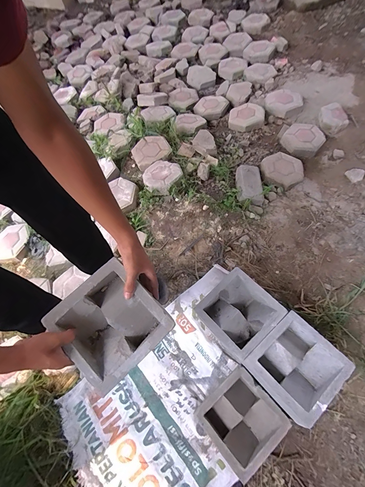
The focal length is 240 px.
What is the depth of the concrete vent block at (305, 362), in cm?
68.2
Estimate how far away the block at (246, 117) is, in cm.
142.6
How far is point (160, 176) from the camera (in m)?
1.189
